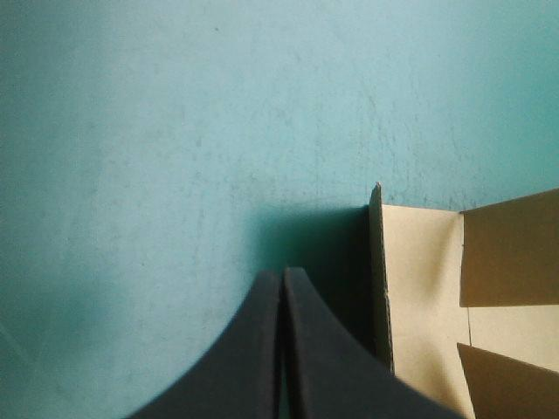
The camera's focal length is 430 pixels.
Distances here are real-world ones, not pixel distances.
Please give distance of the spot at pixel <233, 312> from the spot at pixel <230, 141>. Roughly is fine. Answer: Just about 11 centimeters.
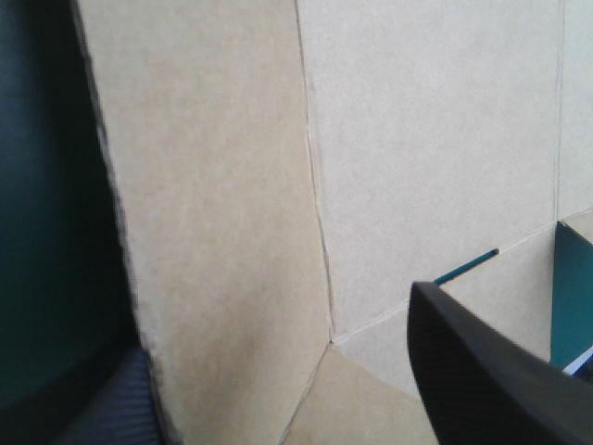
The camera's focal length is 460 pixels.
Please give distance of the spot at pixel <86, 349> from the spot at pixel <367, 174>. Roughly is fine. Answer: Just about 12 centimeters.
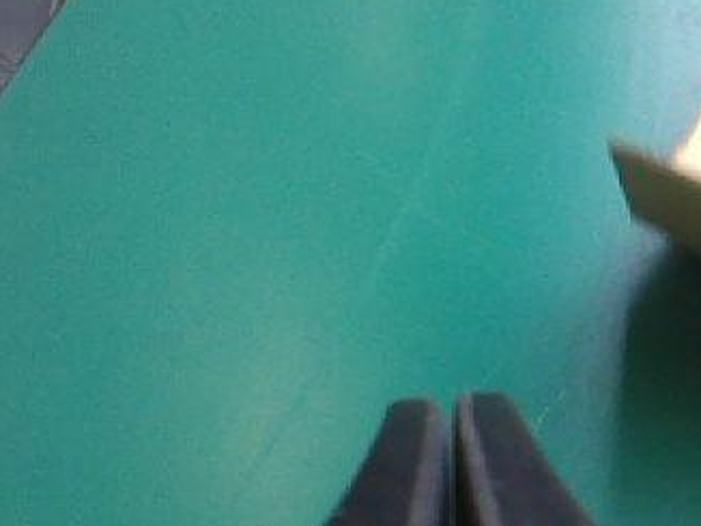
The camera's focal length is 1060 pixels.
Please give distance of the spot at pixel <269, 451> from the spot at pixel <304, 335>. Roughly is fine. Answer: Just about 4 centimeters.
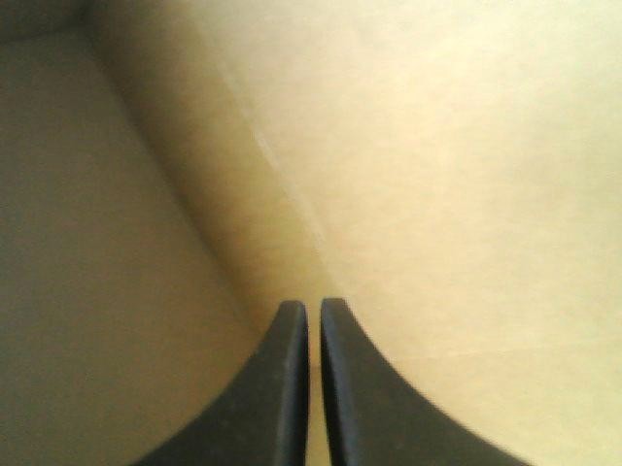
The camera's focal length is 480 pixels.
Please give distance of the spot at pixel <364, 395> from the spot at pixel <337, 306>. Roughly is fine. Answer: Just about 4 centimeters.
